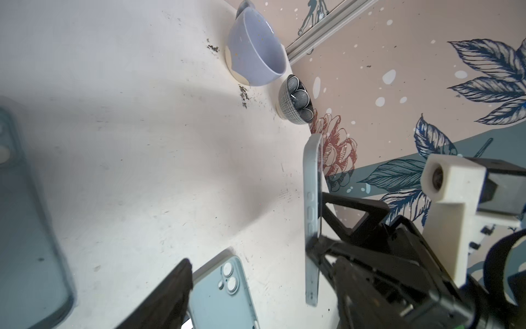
Question: How far would the fingers have to move in a straight line to touch the phone @ (313, 162) in centimeters?
Answer: 7.6 centimeters

